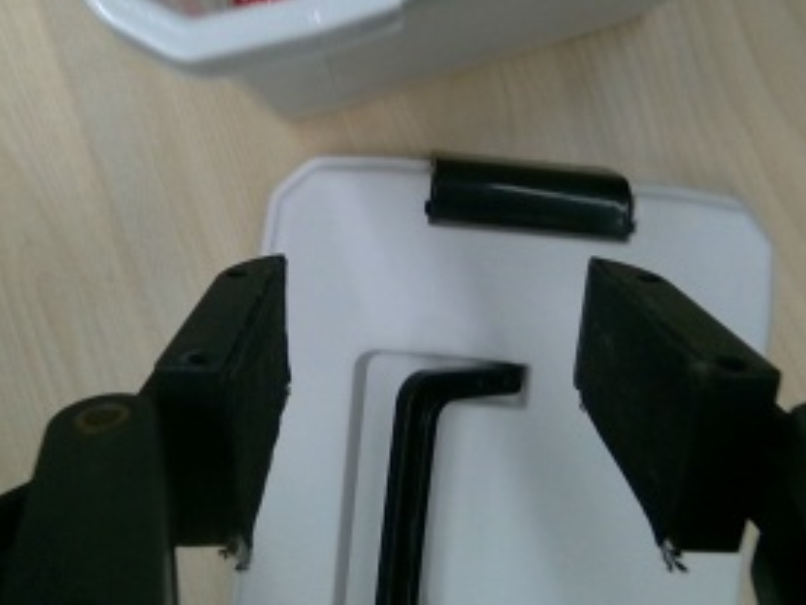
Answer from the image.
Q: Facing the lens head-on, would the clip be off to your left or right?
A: left
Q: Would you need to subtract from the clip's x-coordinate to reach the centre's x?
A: yes
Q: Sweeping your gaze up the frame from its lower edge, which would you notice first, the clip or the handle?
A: the handle
